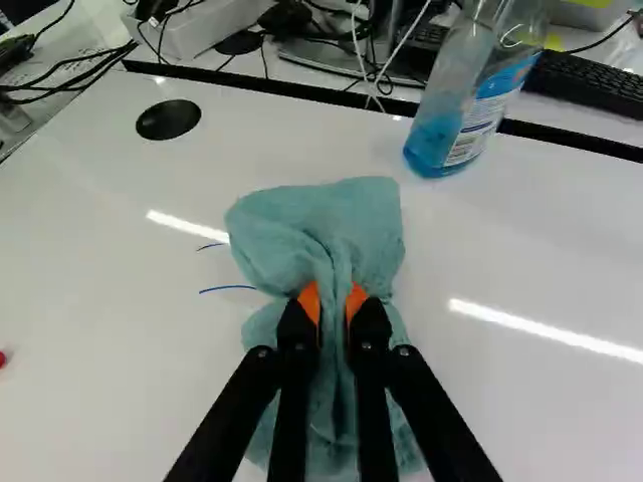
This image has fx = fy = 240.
> Determine whether the spot at pixel (196, 318) is positioned at a distance of less than 100 millimetres from the camera. Format: JSON
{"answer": false}
> Determine whether the bottle at pixel (457, 127) is positioned at a distance of less than 100 millimetres from the camera. Format: JSON
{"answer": false}
> Determine whether the green towel at pixel (328, 221) is positioned at a distance of less than 95 millimetres from the camera. Format: JSON
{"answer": false}
> Determine whether the spot at pixel (165, 384) is positioned at a distance of less than 140 millimetres from the camera. Format: JSON
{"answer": false}
